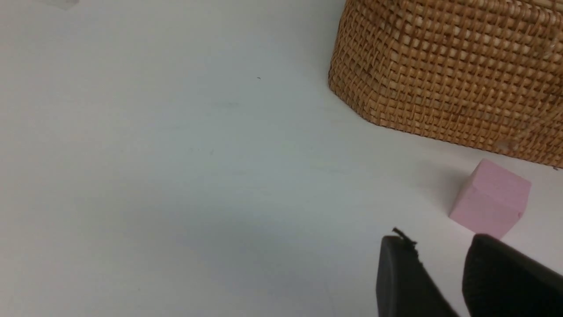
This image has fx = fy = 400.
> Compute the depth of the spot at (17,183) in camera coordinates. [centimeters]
That's 23 centimeters.
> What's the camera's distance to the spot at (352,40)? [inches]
12 inches, roughly.
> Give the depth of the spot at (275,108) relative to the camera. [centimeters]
About 32 centimeters from the camera.
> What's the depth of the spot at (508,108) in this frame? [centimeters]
30 centimeters.
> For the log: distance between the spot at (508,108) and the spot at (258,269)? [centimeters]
About 22 centimeters, straight-line.
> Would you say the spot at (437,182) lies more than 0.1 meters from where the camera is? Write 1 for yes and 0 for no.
1
